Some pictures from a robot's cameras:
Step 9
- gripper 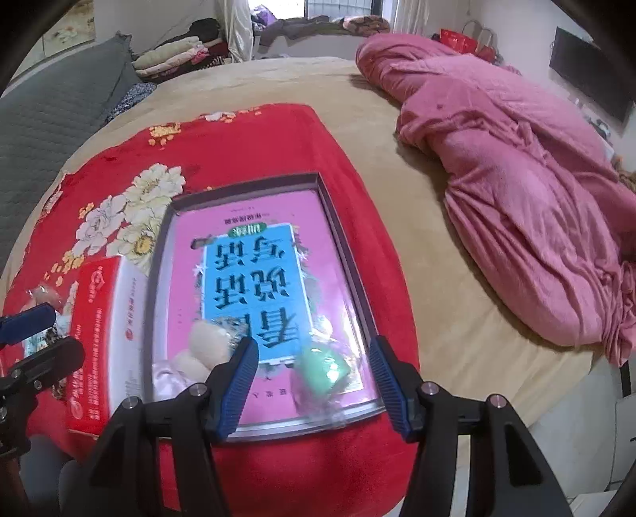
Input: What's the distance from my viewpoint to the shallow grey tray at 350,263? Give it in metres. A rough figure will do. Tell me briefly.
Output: Somewhere near 0.25 m.
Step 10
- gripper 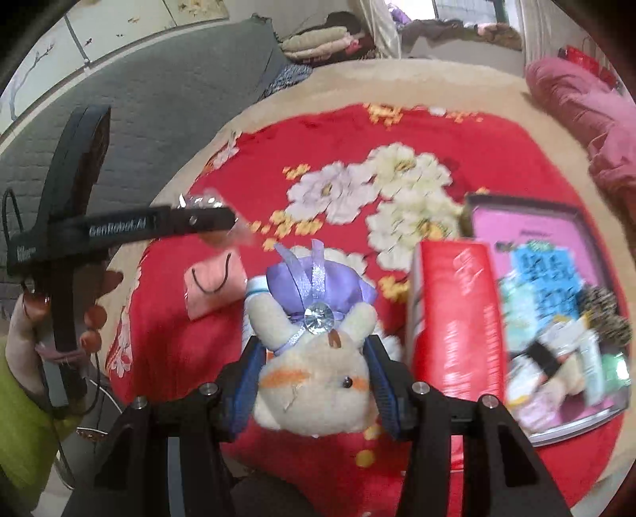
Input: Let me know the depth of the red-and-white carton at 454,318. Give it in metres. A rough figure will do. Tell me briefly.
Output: About 0.15 m.
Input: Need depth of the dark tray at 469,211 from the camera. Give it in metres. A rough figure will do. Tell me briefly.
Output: The dark tray at 469,211 sits about 0.26 m away.
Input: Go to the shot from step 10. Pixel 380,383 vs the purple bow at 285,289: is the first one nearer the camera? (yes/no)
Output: Yes.
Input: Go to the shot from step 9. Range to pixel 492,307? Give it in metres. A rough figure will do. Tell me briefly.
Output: 0.26 m, roughly.
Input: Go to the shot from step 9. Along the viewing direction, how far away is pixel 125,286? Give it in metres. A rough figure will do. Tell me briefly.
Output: Pixel 125,286 sits about 0.19 m away.
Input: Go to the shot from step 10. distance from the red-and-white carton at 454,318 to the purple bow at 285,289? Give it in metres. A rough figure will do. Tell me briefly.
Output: Close to 0.12 m.
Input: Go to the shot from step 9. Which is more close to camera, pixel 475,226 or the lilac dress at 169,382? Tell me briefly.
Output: Looks like the lilac dress at 169,382.
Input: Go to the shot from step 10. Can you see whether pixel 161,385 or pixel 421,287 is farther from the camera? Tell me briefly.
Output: The more distant is pixel 161,385.
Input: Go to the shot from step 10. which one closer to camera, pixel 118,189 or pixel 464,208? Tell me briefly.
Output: Should be pixel 464,208.
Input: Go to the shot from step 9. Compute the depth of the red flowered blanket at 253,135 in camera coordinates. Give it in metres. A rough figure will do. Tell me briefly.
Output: 0.44 m from the camera.
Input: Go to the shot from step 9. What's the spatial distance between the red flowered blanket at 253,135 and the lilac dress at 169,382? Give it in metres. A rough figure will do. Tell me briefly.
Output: It's about 0.48 m.
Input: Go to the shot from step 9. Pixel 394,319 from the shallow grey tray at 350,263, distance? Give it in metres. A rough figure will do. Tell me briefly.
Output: Approximately 0.07 m.
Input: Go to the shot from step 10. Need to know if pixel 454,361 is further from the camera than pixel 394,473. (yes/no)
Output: No.
